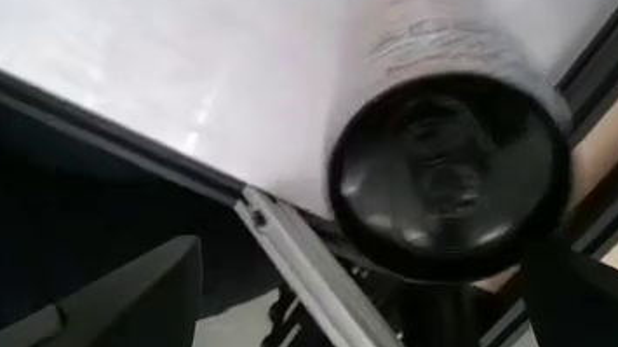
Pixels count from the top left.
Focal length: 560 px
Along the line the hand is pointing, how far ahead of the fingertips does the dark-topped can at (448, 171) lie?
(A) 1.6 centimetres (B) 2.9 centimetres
(A) 1.6 centimetres
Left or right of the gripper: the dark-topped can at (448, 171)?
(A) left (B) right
(B) right
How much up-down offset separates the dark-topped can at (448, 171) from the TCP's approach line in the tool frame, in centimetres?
1.2 centimetres up
